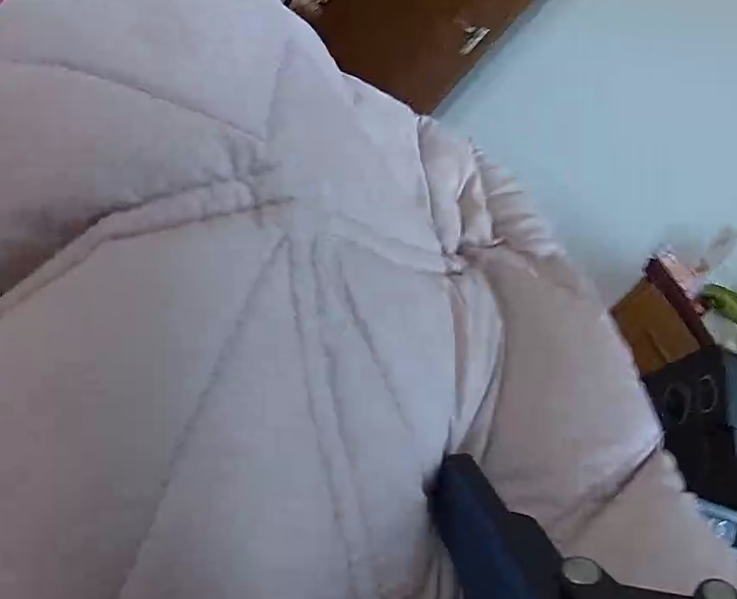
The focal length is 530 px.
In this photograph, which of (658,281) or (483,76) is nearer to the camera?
(658,281)

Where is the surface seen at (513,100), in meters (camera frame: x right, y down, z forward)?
(0.609, -0.795, 1.998)

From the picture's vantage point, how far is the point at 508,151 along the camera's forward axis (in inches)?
78.82

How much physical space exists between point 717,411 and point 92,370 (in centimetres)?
22.9

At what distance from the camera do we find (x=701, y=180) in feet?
5.05

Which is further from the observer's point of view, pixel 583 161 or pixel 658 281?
pixel 583 161

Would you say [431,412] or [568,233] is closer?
[431,412]

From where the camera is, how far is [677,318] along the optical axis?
1130 mm

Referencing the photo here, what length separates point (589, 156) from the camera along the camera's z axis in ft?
5.88

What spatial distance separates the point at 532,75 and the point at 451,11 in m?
0.47

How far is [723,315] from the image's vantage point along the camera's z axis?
1.30 m

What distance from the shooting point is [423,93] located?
2.15 m

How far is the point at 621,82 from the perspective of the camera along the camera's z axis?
67.89 inches

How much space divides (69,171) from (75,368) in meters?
0.04

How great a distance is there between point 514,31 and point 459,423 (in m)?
2.30

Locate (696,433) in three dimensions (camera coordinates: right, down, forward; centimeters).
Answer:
(15.0, 5.6, 20.0)

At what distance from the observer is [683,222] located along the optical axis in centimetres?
157.1
